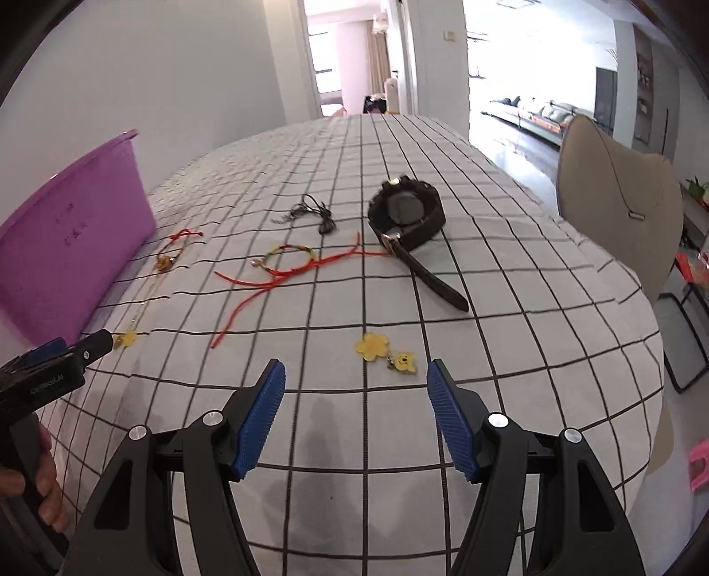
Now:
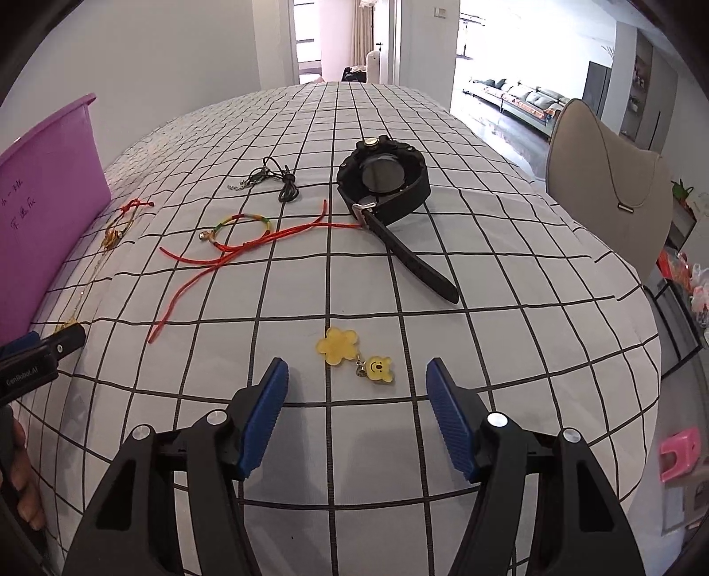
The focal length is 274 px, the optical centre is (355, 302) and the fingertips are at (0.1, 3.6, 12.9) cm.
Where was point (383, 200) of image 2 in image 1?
[407, 230]
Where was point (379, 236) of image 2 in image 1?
[404, 260]
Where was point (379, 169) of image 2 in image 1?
[402, 204]
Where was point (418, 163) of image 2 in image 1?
[433, 198]
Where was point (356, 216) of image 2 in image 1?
[384, 245]
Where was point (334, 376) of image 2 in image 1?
[370, 369]
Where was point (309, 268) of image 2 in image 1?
[348, 288]
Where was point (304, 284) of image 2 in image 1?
[344, 301]
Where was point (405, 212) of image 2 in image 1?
[425, 240]
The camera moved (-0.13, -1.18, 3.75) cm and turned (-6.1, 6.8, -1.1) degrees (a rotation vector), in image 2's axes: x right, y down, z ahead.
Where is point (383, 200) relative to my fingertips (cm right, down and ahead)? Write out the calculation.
In image 1: (407, 230)
Lens distortion: small
With the camera's turn undone = (407, 230) rotated by (6.1, -6.8, 1.1) degrees = (377, 200)
Shift in x = 377 - 383 = -6 px, too small to triangulate
Estimated depth ≈ 16.9 cm
Right of the camera ≈ 1.8 cm
Down from the camera ≈ -6.7 cm
Offset = (right, down, depth) - fingertips = (1.8, -6.7, 16.9) - (0.1, 3.6, 12.9) = (1.7, -10.3, 4.0) cm
Would closing now pinch that exact spot? no
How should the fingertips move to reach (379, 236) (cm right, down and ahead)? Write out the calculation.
In image 1: (404, 260)
Lens distortion: small
With the camera's turn undone = (404, 260) rotated by (6.1, -6.8, 1.1) degrees = (373, 231)
Shift in x = 373 - 379 = -6 px, too small to triangulate
Estimated depth ≈ 17.7 cm
Right of the camera = (x - centre x) × depth / focal length = (379 - 355) × 17.7 / 274 = 1.6 cm
Down from the camera = (y - centre y) × depth / focal length = (236 - 302) × 17.7 / 274 = -4.3 cm
Offset = (right, down, depth) - fingertips = (1.6, -4.3, 17.7) - (0.1, 3.6, 12.9) = (1.5, -7.9, 4.8) cm
Would closing now pinch that exact spot? no
